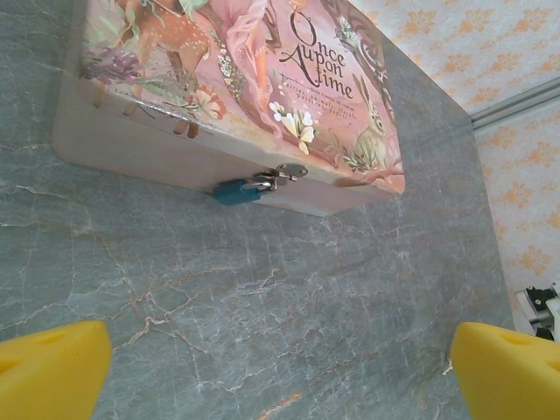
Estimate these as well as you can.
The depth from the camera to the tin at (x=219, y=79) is 18 centimeters.
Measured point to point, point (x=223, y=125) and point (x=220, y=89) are 2 centimeters apart.
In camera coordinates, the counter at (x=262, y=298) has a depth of 27 centimeters.
